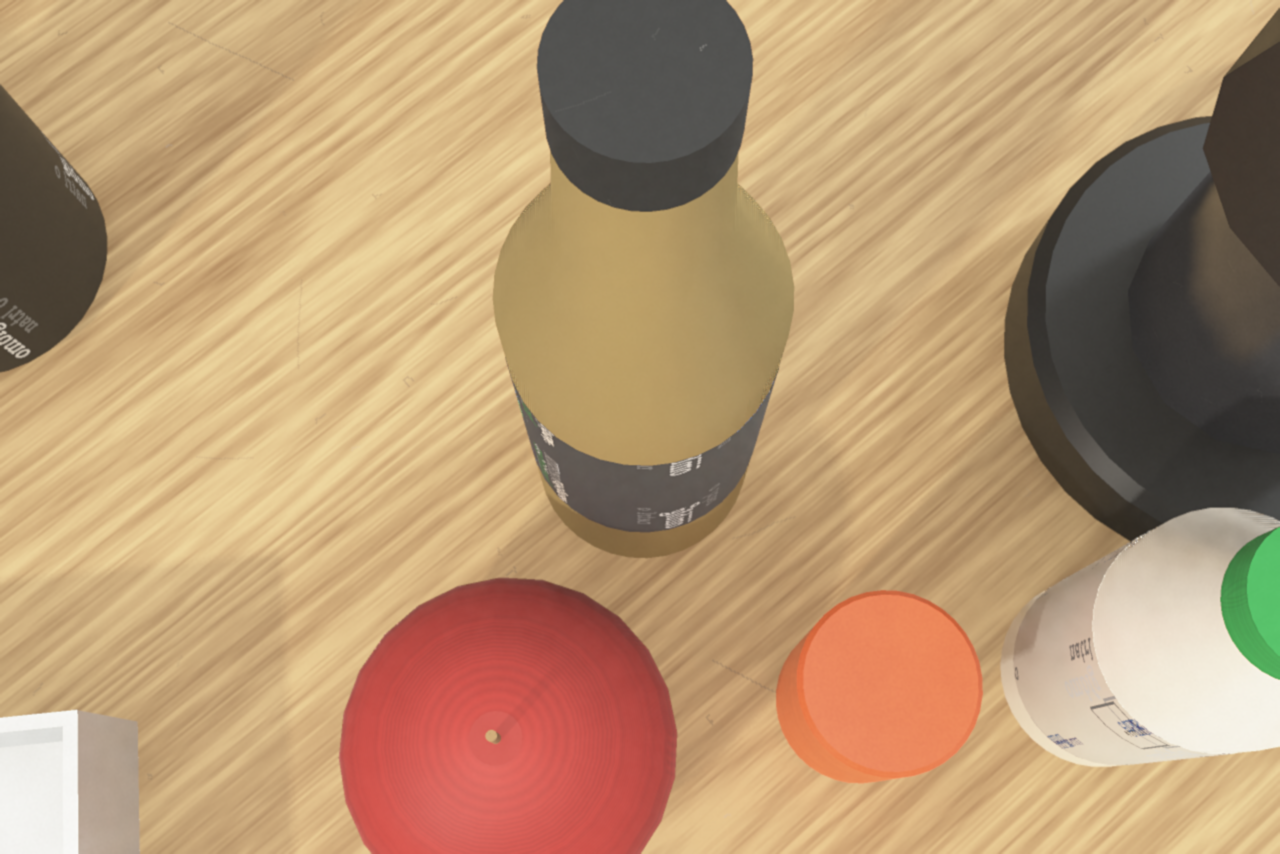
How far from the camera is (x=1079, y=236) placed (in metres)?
0.409

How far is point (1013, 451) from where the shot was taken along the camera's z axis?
0.430 metres

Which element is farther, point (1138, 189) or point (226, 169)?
point (226, 169)

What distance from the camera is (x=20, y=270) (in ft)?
1.287

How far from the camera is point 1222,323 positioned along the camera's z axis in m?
0.350

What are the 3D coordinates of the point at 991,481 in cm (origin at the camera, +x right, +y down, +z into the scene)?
(10.1, 1.6, 42.7)

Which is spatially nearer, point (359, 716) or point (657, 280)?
point (657, 280)

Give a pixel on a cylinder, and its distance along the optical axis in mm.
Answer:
(880, 689), 353 mm

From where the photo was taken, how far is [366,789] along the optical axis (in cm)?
34.4

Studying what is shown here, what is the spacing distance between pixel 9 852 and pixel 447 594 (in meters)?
0.146

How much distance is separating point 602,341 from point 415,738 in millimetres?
120

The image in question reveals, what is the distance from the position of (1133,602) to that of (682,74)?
6.56 inches

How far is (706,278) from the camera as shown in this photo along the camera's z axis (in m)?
0.254

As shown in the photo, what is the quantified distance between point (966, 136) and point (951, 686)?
18.3cm

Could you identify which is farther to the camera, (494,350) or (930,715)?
(494,350)

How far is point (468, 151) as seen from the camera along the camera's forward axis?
45.4 centimetres

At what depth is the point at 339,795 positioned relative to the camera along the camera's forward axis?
1.330 ft

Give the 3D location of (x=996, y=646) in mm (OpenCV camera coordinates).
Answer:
(99, 61, 415)
